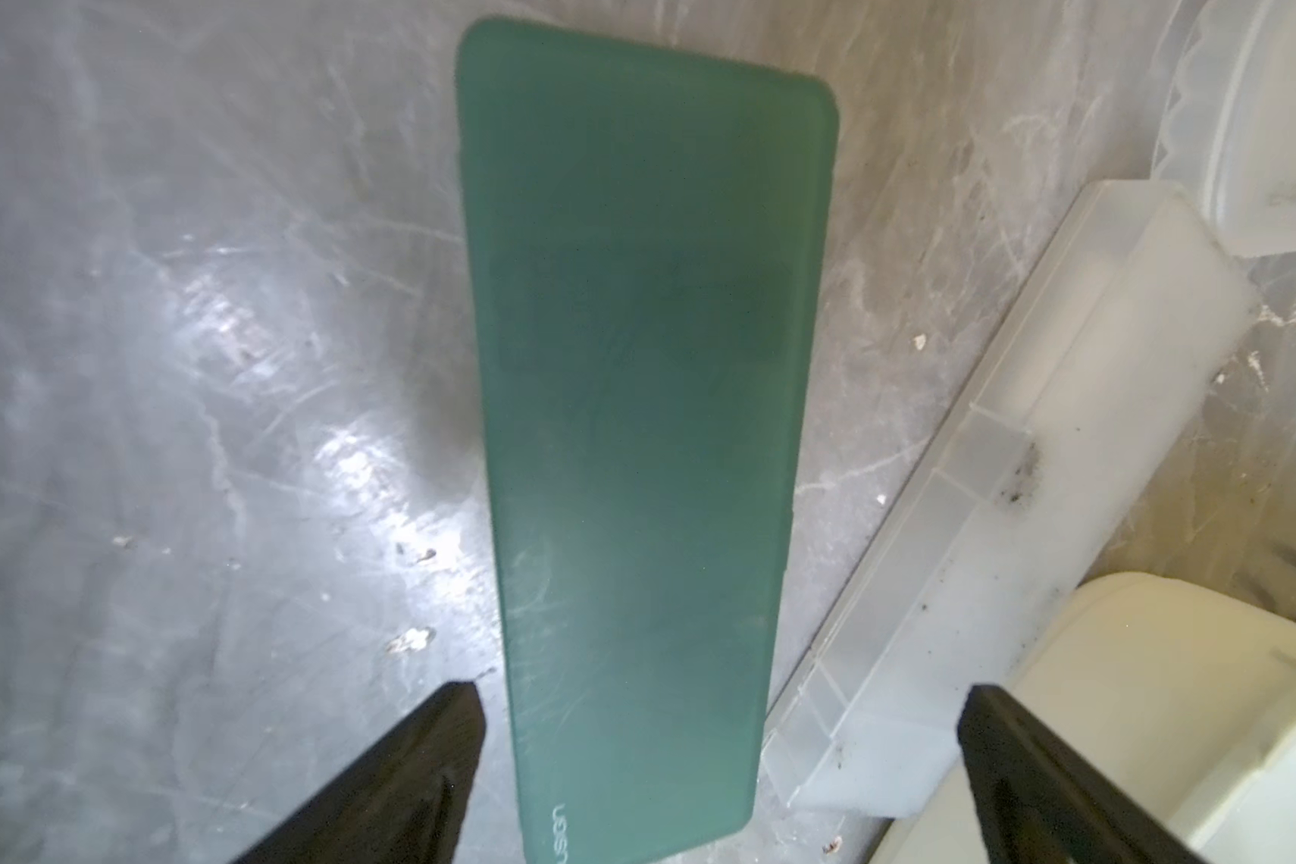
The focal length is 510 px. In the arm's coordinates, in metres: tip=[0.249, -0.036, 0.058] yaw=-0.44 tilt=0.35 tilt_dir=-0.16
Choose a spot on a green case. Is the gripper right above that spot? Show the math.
Green case: at (644, 162)
Going straight down, the gripper lands at: (668, 598)
Error right in the image ≈ -0.001 m
Error up in the image ≈ 0.089 m
Image right, in the arm's axes = (cos(yaw), sin(yaw)) = (cos(-0.44), sin(-0.44)) = (0.905, -0.426)
Image up, in the arm's axes = (-sin(yaw), cos(yaw)) = (0.426, 0.905)
Move = error right × image right + error up × image up = -0.001 × (0.905, -0.426) + 0.089 × (0.426, 0.905) = (0.037, 0.081) m
New position = tip + move = (0.249, -0.036) + (0.037, 0.081) = (0.286, 0.045) m
Length of the move = √(0.037² + 0.081²) = 0.089 m
Lined up (within 0.02 m)? 0.089 ≥ 0.02, so no
